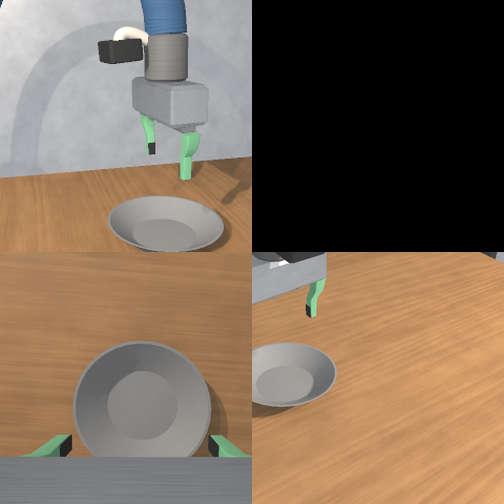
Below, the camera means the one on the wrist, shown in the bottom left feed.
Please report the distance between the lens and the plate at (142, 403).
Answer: Roughly 21.7 cm
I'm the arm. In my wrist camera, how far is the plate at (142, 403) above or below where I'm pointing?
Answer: Up 0.7 cm
